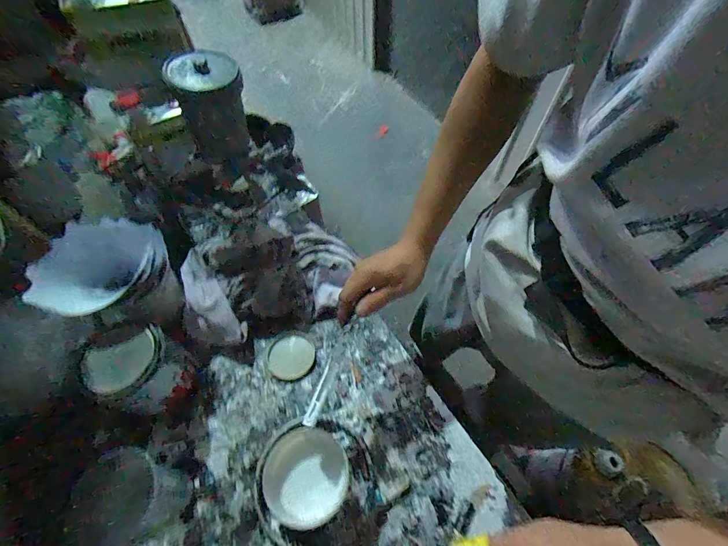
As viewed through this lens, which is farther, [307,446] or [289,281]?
[289,281]

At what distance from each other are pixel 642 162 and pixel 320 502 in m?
0.43

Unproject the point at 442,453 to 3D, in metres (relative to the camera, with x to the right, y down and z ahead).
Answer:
(0.113, 0.261, 0.493)

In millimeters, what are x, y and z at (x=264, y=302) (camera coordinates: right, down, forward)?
(-171, 50, 582)

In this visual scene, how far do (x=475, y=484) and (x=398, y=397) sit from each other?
0.15 metres

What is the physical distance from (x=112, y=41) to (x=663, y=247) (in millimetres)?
912

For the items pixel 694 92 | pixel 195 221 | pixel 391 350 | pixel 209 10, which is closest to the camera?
pixel 694 92

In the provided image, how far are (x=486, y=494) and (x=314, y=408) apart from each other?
279 mm

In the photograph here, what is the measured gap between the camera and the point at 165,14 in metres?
0.64

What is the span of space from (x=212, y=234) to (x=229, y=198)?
81 mm

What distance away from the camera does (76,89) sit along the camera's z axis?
770 millimetres

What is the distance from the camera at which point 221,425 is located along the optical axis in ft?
1.68

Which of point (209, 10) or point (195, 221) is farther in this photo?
point (209, 10)

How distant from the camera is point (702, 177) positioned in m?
0.19

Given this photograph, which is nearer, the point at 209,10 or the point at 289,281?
the point at 289,281

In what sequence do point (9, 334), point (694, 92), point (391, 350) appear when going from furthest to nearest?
point (391, 350) → point (9, 334) → point (694, 92)

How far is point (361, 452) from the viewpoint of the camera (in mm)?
471

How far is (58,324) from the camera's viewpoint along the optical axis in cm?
43.6

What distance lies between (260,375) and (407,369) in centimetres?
24.0

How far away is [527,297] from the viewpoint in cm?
36.1

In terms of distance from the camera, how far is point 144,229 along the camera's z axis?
0.48 m

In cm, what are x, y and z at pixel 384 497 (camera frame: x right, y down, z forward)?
(2.6, 29.6, 44.9)

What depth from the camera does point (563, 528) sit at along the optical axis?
0.901 ft
